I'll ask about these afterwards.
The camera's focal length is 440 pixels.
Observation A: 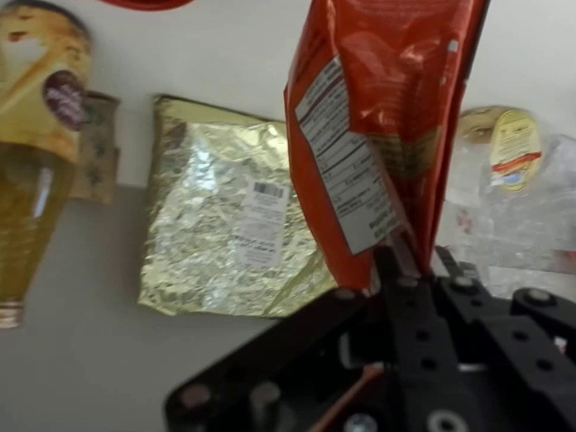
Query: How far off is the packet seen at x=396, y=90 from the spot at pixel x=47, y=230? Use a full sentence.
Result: The straight-line distance between the spot at pixel x=47, y=230 and the packet seen at x=396, y=90 is 33.3 cm.
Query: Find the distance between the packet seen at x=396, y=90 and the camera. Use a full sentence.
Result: Seen from the camera, the packet seen at x=396, y=90 lies at a depth of 15.7 cm.
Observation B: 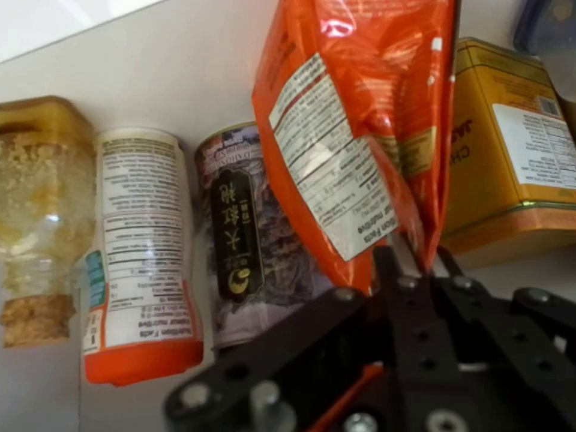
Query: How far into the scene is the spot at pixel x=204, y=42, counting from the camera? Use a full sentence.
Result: The distance between the lens and the spot at pixel x=204, y=42 is 22.0 cm.
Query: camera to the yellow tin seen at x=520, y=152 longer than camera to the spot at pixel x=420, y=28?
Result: Yes.
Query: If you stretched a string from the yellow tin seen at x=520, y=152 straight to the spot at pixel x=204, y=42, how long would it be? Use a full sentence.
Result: A straight line from the yellow tin seen at x=520, y=152 to the spot at pixel x=204, y=42 would be 16.6 cm long.
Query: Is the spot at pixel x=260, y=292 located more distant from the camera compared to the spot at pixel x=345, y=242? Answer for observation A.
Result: Yes.
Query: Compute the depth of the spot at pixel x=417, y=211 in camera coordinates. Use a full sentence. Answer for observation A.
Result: The camera sees the spot at pixel x=417, y=211 at a depth of 15.3 cm.
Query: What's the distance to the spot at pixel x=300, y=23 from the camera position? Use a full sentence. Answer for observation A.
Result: Measured from the camera, the spot at pixel x=300, y=23 is 39.8 cm away.
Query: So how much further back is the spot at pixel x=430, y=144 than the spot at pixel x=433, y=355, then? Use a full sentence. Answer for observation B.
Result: Behind the spot at pixel x=433, y=355, at a greater camera distance, sits the spot at pixel x=430, y=144, by 5.7 cm.
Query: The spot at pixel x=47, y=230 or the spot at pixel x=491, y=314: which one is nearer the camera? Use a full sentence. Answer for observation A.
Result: Comparing how far the spot at pixel x=47, y=230 and the spot at pixel x=491, y=314 are from the camera, the nearer is the spot at pixel x=491, y=314.
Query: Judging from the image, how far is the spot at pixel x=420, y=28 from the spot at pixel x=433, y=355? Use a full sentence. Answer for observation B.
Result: The spot at pixel x=433, y=355 lies at a distance from the spot at pixel x=420, y=28 of about 11.8 cm.
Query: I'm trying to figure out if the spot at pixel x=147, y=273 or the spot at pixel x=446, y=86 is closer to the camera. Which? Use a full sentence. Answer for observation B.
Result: Of the spot at pixel x=147, y=273 and the spot at pixel x=446, y=86, the camera is closer to the spot at pixel x=446, y=86.
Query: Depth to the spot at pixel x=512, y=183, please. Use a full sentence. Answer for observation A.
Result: The camera is separated from the spot at pixel x=512, y=183 by 54.8 cm.
